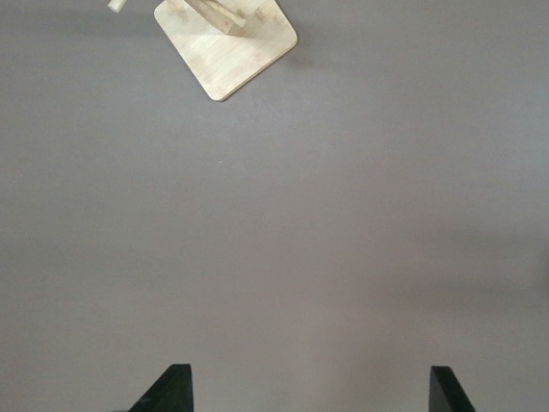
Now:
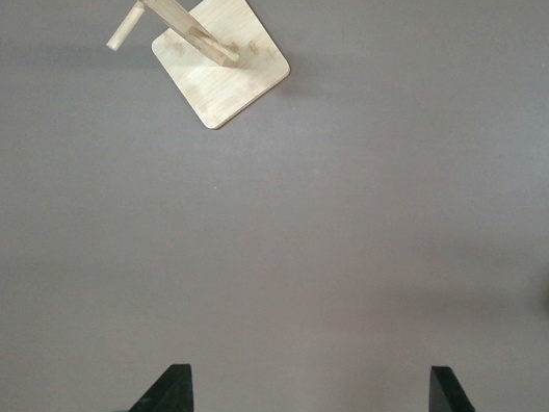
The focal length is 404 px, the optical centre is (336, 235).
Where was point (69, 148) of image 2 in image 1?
[71, 119]
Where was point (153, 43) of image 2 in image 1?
[156, 10]
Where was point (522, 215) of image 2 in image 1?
[534, 193]
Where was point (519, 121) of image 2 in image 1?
[534, 95]
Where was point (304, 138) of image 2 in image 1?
[311, 111]
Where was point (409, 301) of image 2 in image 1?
[416, 279]
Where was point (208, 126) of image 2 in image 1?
[213, 98]
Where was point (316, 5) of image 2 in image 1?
out of view
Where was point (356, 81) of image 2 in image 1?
[365, 52]
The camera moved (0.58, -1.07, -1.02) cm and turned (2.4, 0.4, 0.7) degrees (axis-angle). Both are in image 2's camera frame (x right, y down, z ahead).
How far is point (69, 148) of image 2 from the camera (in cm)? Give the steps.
Same point in image 1: (71, 119)
Lens distortion: small
With the camera's turn undone = (71, 119) rotated by (-2.4, -0.4, -0.7) degrees = (69, 140)
Parallax in y = 140 − 148 = -8 px, too small to triangulate
Depth ≈ 65.3 cm
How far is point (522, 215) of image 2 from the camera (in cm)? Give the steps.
Same point in image 1: (534, 193)
Lens distortion: small
With the camera's turn undone = (534, 193) rotated by (-2.4, -0.4, -0.7) degrees = (529, 208)
Parallax in x = 529 − 522 = 7 px, too small to triangulate
Depth ≈ 62.5 cm
